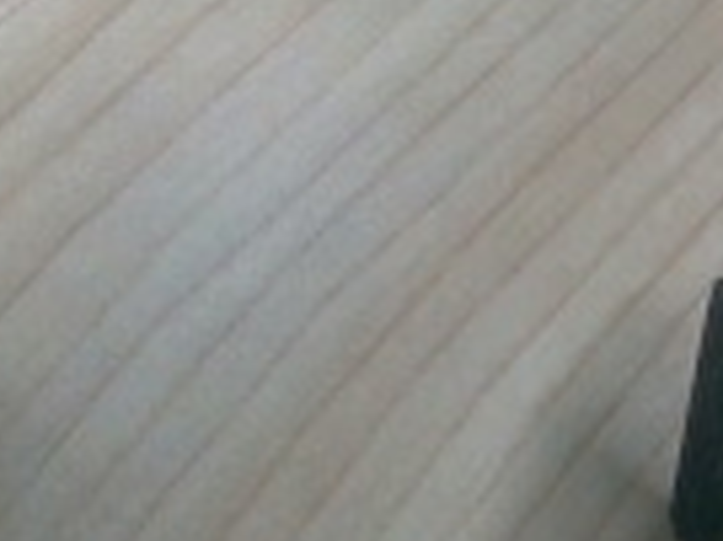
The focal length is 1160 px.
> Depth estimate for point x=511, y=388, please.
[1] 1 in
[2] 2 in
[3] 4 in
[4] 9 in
3
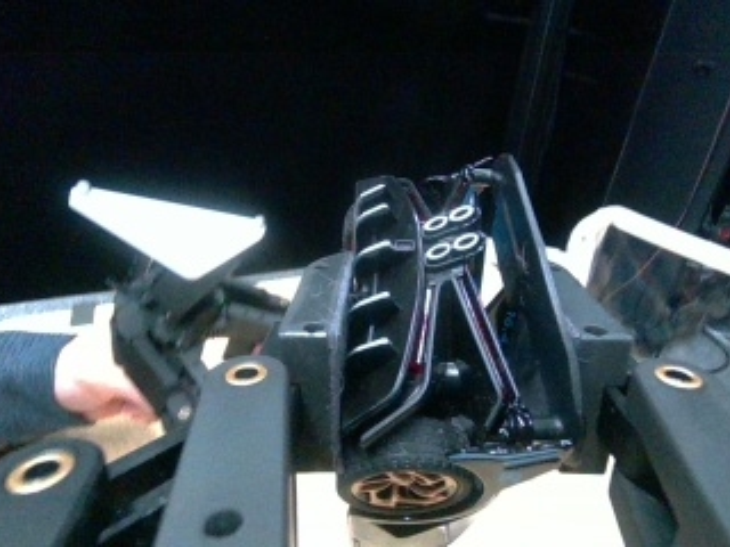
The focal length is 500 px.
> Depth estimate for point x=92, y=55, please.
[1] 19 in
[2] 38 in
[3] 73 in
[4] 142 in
2
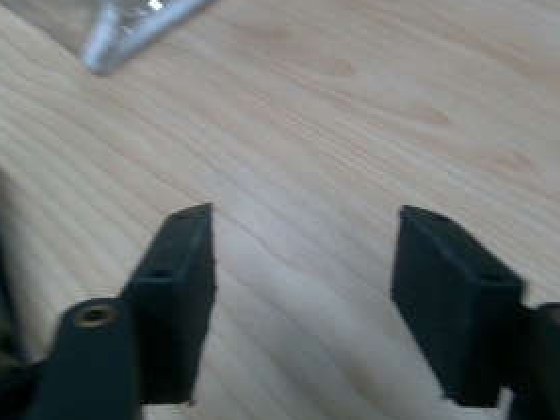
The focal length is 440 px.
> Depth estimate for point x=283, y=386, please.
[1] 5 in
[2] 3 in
1
